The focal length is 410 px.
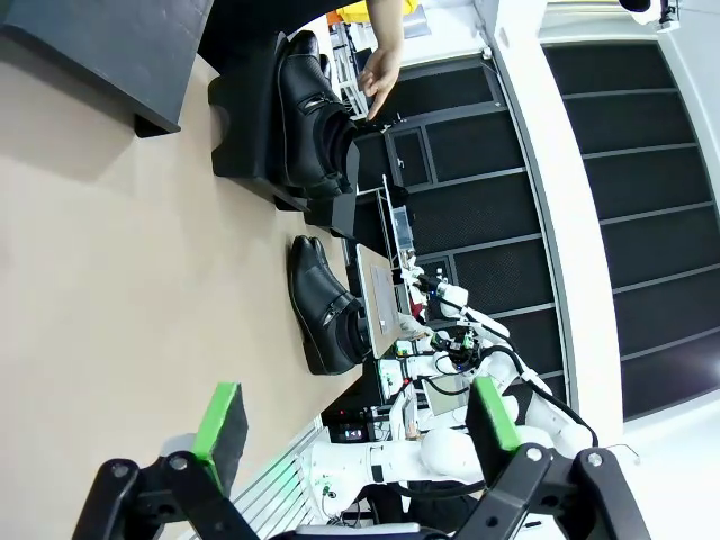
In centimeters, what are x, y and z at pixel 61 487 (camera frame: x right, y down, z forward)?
(-20.9, 14.9, 20.3)

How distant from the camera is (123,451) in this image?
0.277m

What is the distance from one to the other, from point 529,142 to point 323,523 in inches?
176.54

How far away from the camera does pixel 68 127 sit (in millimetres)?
270

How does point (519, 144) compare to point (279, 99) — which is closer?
point (279, 99)

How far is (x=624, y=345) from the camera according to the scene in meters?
3.873

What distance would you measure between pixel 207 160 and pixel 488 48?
5262mm

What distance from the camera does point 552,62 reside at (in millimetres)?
4145

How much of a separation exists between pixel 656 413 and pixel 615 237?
7.095 feet

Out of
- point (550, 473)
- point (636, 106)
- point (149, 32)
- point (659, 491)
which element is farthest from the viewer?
point (636, 106)

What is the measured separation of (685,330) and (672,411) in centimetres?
98.1

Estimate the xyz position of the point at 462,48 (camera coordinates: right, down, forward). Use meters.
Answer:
(1.351, -2.960, 4.633)

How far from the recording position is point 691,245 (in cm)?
369.3

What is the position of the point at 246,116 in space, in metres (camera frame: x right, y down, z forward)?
(-0.157, -0.223, 0.526)

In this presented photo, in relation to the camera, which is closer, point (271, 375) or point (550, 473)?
point (550, 473)

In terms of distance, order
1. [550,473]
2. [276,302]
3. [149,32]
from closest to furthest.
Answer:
[550,473], [149,32], [276,302]

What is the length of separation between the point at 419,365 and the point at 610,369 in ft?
9.668

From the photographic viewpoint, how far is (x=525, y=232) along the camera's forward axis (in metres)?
4.588

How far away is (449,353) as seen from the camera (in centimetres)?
121.4

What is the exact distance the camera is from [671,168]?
376.6 centimetres

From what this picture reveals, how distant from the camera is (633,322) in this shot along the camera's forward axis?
151.97 inches

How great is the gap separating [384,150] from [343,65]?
1.593m

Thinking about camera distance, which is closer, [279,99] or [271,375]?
[279,99]
